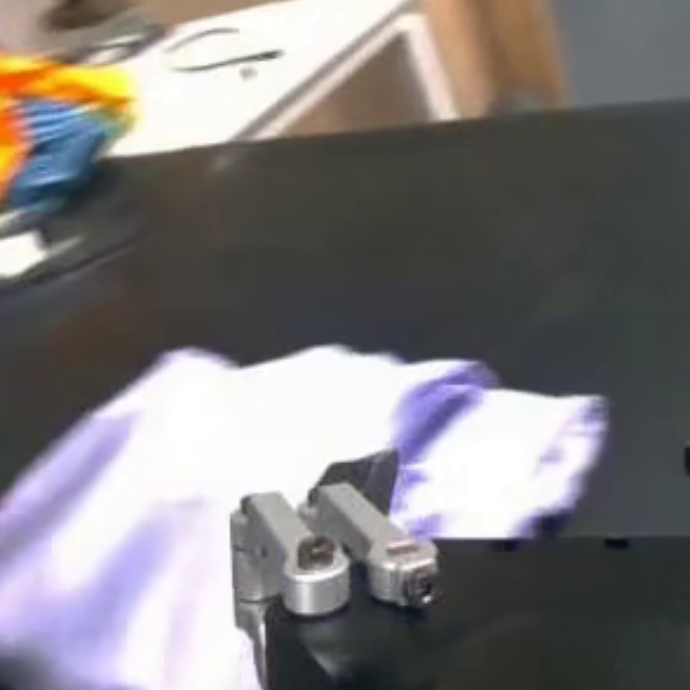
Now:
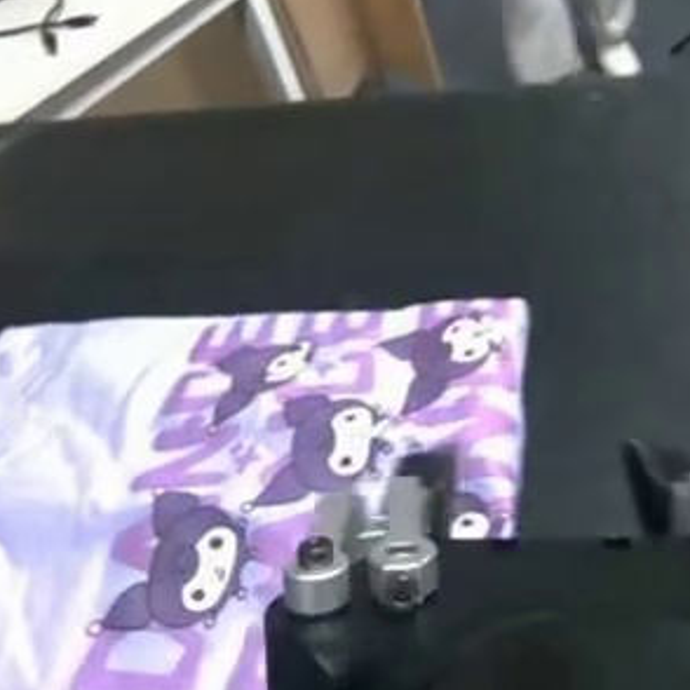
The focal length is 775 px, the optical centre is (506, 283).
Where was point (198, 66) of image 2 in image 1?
[343, 94]
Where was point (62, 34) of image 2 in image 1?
[257, 66]
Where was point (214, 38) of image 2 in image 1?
[359, 68]
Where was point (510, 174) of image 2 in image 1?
[686, 176]
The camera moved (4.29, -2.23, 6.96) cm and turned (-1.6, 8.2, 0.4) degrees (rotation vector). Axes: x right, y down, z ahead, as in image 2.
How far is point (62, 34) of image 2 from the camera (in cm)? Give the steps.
In image 1: (257, 66)
Lens distortion: small
Without the rotation = (257, 66) rotated by (1.6, -8.2, -0.4) degrees = (123, 31)
Parallax in x = 123 - 62 = 61 px
Pixels from centre = 123 - 506 = -383 px
Depth = (focal length · move right - pixels from centre · move ahead) / parallax = (775 · 4.29 - (-383) · 6.96) / 61 = (3324.75 - (-2665.68)) / 61 = 5990.43 / 61 = 98.2 cm
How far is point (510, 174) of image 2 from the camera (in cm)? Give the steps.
In image 1: (686, 176)
Lens distortion: small
Without the rotation = (686, 176) rotated by (1.6, -8.2, -0.4) degrees = (572, 156)
Parallax in x = 572 - 510 = 62 px
Pixels from centre = 572 - 506 = 66 px
Depth = (focal length · move right - pixels from centre · move ahead) / parallax = (775 · 4.29 - 66 · 6.96) / 62 = (3324.75 - 459.36) / 62 = 2865.39 / 62 = 46.2 cm
